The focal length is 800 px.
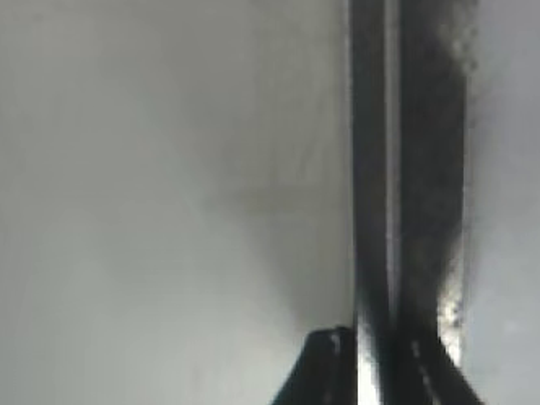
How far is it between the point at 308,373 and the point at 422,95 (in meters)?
0.043

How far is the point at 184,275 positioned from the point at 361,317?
0.029 metres

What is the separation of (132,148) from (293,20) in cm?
3.2

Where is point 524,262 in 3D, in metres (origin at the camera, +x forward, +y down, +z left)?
(0.125, 0.010, -0.040)

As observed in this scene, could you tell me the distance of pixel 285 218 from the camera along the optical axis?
126mm

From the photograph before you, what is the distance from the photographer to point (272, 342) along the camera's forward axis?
0.135 meters

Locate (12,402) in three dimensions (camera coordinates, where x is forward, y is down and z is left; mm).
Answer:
(143, 34, 43)

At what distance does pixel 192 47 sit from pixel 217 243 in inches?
1.24

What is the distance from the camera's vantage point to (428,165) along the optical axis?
0.392ft

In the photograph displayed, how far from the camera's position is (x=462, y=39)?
11.2 cm

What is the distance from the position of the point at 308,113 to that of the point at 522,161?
0.109 feet

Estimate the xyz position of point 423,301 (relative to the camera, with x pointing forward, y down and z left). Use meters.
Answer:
(0.127, 0.016, -0.025)

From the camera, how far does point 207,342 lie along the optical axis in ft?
0.447

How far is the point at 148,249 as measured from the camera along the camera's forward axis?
0.130m

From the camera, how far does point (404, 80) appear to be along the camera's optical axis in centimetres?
11.5

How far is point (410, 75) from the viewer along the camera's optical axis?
0.375 feet

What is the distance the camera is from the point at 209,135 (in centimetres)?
12.1

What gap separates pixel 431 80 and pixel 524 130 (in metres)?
0.016
